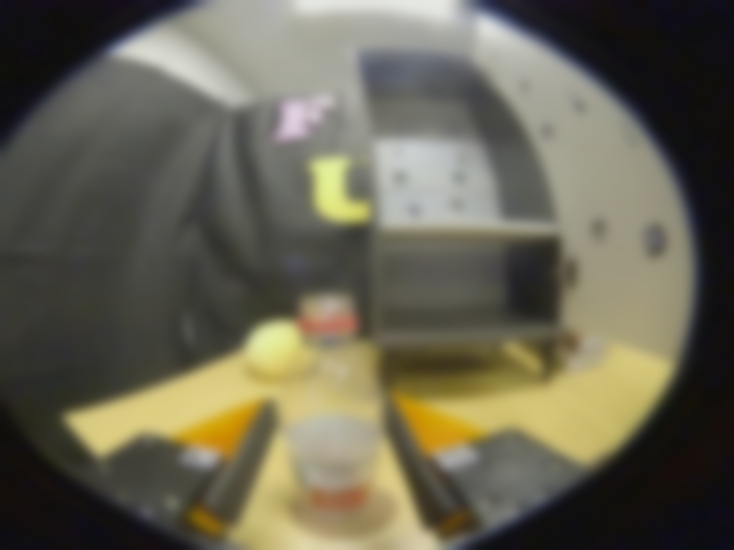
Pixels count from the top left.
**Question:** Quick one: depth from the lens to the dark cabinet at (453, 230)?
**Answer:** 40.3 centimetres.

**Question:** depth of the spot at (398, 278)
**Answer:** 65.8 centimetres.

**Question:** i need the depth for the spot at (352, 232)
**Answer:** 84.8 centimetres.

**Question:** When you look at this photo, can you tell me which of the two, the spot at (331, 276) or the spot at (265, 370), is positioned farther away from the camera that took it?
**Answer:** The spot at (331, 276).

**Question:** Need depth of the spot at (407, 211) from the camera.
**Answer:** 67.2 centimetres.

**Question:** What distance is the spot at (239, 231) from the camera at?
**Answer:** 87.1 centimetres.

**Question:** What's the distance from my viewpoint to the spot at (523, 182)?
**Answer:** 47.4 centimetres.

